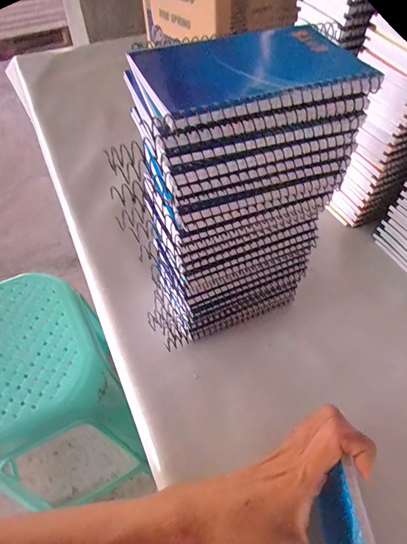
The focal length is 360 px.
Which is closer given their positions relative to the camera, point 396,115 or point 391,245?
point 396,115

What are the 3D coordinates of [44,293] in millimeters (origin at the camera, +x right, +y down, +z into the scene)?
(-305, 42, 681)

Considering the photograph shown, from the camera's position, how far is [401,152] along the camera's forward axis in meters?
0.387

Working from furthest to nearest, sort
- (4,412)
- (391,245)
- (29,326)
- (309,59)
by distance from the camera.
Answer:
(29,326) → (4,412) → (391,245) → (309,59)

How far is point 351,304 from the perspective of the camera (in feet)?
1.333

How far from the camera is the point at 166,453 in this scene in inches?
12.07

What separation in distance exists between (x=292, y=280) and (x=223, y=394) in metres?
0.133

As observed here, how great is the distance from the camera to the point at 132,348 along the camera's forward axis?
366 millimetres

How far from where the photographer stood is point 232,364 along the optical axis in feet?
1.164

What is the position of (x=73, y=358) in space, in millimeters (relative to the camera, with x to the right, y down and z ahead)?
(-223, 147, 607)

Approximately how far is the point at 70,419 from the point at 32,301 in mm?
234

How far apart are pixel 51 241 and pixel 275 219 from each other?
1.208 m

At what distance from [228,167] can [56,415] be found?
52.2 centimetres

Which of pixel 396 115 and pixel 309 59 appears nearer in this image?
pixel 309 59

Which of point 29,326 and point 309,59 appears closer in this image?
point 309,59

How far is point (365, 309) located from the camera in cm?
40.6

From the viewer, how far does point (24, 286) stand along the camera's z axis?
68.6 cm

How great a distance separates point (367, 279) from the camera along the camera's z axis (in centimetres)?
43.2

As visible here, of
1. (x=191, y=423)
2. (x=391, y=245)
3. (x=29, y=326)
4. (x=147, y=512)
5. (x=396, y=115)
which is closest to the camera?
(x=147, y=512)

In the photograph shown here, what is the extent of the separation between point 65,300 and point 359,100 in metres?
0.609

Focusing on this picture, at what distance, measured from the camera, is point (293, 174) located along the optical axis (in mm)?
243

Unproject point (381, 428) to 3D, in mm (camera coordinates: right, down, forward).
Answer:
(176, 155, 352)

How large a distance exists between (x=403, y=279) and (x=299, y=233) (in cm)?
20.3
